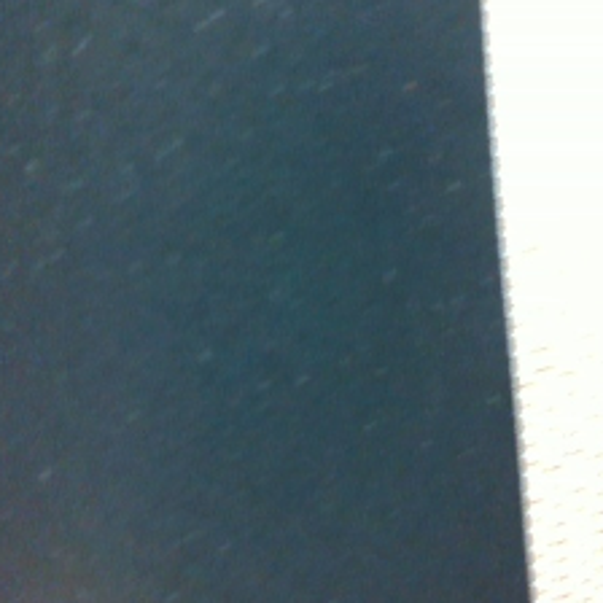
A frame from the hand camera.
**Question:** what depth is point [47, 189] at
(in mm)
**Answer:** I'd estimate 131 millimeters.

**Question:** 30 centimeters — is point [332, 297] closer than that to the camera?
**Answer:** Yes.

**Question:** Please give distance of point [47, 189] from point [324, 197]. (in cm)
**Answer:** Estimated: 5.4 centimeters.

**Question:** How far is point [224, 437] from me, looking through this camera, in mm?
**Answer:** Around 133 millimeters.

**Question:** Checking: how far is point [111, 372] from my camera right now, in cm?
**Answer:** About 13.5 centimeters.

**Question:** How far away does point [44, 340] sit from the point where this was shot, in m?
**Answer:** Close to 0.135 meters.

